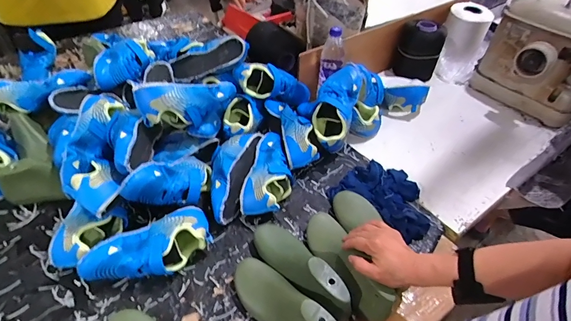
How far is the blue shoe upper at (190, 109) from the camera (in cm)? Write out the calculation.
Edge pixels: (133, 96), (236, 94)
Actual size: about 21.9 cm
Apparent size = sqrt((236 - 133)^2 + (96 - 94)^2) = 103 px
Focal length: about 340 px
Distance from the camera = focal length * actual size / apparent size = 340 * 21.9 / 103 = 72.3 cm
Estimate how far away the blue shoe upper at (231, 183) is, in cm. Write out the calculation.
Edge pixels: (248, 133), (219, 224)
Actual size: about 19.9 cm
Apparent size = sqrt((248 - 219)^2 + (224 - 133)^2) = 96 px
Distance from the camera = focal length * actual size / apparent size = 340 * 19.9 / 96 = 70.5 cm
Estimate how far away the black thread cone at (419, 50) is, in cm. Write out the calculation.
Edge pixels: (427, 19), (410, 78)
Actual size: about 20.4 cm
Apparent size = sqrt((427 - 410)^2 + (78 - 19)^2) = 61 px
Distance from the camera = focal length * actual size / apparent size = 340 * 20.4 / 61 = 113.7 cm
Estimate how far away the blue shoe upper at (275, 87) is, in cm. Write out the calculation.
Edge pixels: (232, 74), (309, 91)
Actual size: about 20.9 cm
Apparent size = sqrt((309 - 232)^2 + (91 - 74)^2) = 79 px
Distance from the camera = focal length * actual size / apparent size = 340 * 20.9 / 79 = 89.9 cm
